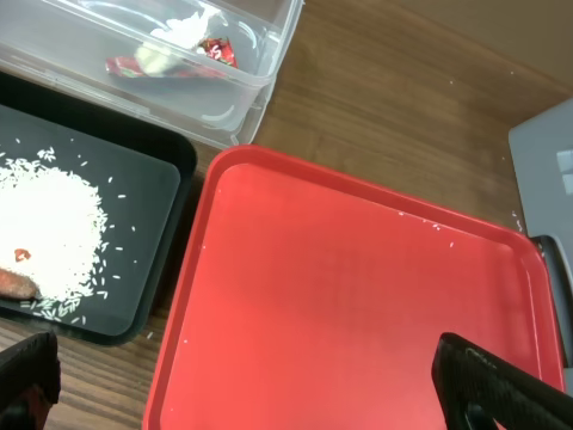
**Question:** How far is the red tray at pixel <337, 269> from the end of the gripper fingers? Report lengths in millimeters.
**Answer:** About 302 millimeters.

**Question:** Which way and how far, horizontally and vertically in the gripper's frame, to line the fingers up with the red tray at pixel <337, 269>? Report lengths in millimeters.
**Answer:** Right by 88 millimeters, down by 143 millimeters.

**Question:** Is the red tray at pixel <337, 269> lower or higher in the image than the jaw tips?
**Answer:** Higher.

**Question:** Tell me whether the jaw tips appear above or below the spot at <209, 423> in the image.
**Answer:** Above.

